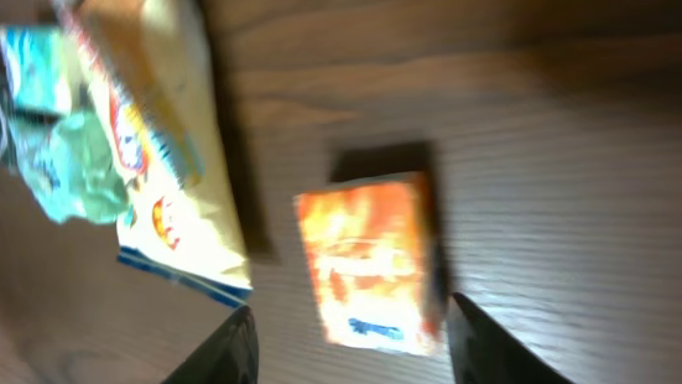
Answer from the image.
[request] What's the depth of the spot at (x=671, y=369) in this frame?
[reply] 5.8 inches
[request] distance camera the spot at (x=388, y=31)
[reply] 6.6 inches
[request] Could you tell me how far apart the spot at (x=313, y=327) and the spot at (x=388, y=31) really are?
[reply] 6.3 inches
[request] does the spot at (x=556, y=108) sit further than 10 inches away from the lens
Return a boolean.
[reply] false
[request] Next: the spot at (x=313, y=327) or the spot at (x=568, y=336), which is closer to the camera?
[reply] the spot at (x=568, y=336)
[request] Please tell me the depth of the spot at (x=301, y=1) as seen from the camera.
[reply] 7.3 inches
